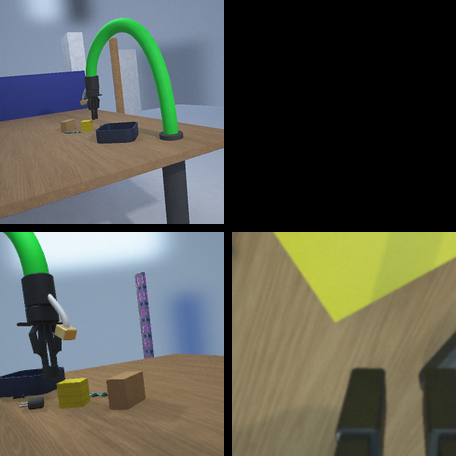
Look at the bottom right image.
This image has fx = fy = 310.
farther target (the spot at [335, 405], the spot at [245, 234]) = the spot at [335, 405]
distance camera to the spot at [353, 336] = 15.4 centimeters
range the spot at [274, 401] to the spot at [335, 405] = 3.2 centimeters
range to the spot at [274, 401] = 17.5 centimeters
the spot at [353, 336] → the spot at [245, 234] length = 6.3 centimeters
